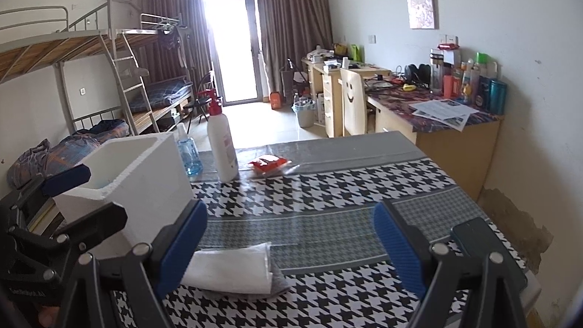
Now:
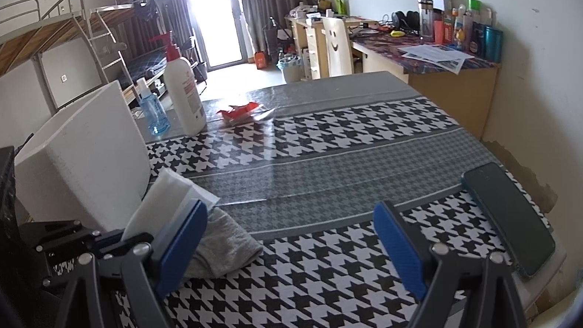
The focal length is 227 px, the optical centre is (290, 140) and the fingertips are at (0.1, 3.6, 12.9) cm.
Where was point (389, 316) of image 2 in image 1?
out of view
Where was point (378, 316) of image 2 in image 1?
out of view
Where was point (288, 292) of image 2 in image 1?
[315, 312]
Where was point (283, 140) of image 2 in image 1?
[309, 195]
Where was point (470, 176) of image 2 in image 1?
[458, 229]
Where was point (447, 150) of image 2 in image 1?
[442, 207]
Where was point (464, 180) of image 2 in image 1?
[452, 232]
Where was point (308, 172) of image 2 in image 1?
[330, 223]
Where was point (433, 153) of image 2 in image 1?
[430, 210]
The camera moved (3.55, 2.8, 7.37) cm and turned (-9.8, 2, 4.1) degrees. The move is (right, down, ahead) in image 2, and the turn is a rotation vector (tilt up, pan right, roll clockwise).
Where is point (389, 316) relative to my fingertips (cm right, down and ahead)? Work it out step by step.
Match in image 1: out of view, so can't triangulate
Depth by eye ~ 12.6 cm
Right of the camera ~ 7.9 cm
Down from the camera ~ 14.0 cm
From the fingertips = (right, down, depth) - fingertips = (7.9, 14.0, 12.6) - (0.1, 3.6, 12.9) = (7.8, 10.4, -0.3) cm
Between the fingers? no
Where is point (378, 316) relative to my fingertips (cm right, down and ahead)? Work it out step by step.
Match in image 1: out of view, so can't triangulate
Depth by eye ~ 12.9 cm
Right of the camera ~ 7.0 cm
Down from the camera ~ 14.0 cm
From the fingertips = (right, down, depth) - fingertips = (7.0, 14.0, 12.9) - (0.1, 3.6, 12.9) = (6.9, 10.4, 0.0) cm
Between the fingers? no
